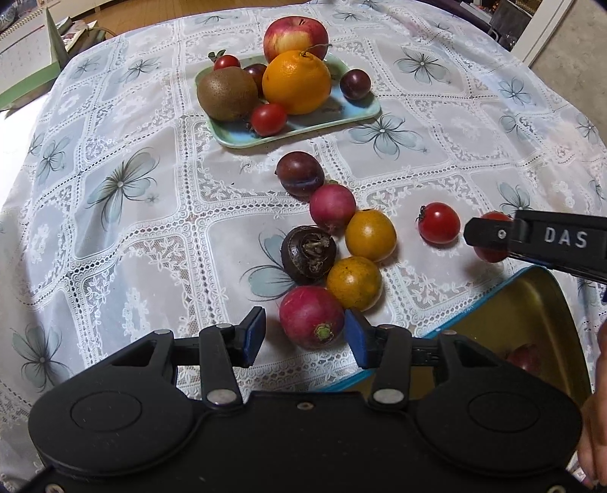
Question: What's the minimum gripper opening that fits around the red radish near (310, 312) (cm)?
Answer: approx. 3.6 centimetres

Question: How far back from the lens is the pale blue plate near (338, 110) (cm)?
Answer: approx. 28.3 centimetres

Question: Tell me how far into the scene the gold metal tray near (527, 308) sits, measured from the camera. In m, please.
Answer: approx. 0.208 metres

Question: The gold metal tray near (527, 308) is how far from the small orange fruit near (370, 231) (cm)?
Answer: approx. 18.5 centimetres

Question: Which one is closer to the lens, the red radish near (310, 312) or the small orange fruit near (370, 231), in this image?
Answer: the red radish

